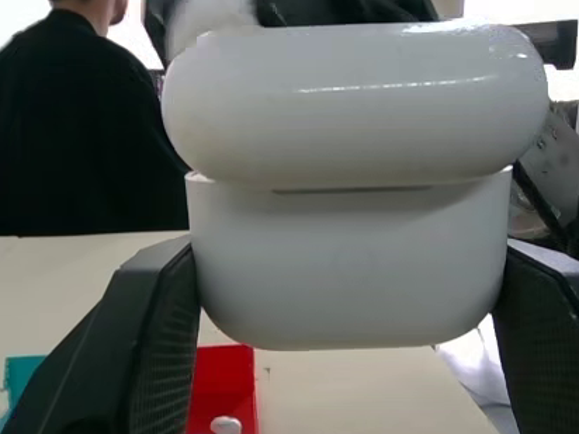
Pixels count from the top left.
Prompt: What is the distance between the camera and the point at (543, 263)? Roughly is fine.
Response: 3 inches, roughly.

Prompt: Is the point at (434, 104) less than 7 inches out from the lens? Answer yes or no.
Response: yes

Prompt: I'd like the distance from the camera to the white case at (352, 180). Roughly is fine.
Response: Roughly 3 inches.

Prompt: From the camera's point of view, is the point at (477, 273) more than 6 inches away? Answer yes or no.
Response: no

